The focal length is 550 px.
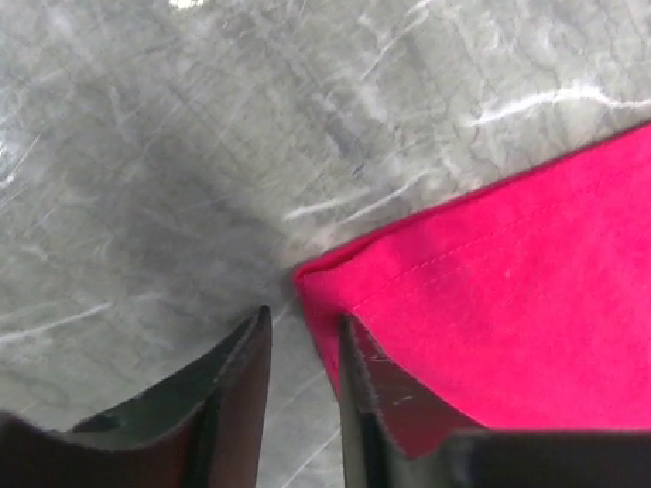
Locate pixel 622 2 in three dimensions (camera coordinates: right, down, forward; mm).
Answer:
(83, -68, 155)

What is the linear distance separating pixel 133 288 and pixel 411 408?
82mm

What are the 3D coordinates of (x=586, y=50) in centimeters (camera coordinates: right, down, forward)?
(7.4, -5.5, 15.7)

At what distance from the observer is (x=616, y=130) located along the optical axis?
0.564ft

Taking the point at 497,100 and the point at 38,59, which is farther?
the point at 497,100

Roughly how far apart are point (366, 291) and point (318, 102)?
0.055 m

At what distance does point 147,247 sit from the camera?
5.24 inches

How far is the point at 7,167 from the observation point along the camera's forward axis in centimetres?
11.6

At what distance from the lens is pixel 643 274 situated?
198mm

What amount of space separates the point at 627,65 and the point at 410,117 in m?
0.073

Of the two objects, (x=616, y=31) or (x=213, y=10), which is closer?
(x=213, y=10)

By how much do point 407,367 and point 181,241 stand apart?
0.083 metres

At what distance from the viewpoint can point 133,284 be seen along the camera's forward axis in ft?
0.443

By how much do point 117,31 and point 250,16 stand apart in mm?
28

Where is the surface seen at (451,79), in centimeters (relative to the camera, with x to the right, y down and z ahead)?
(3.3, -4.3, 14.5)

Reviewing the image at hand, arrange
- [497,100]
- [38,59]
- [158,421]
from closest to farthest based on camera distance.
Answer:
1. [158,421]
2. [38,59]
3. [497,100]

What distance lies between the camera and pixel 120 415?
77 millimetres

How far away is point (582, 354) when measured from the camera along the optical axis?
0.202m

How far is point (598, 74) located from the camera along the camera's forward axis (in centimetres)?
16.2

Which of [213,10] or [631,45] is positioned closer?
[213,10]

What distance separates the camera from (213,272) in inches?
5.57

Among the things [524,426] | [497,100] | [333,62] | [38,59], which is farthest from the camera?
[524,426]
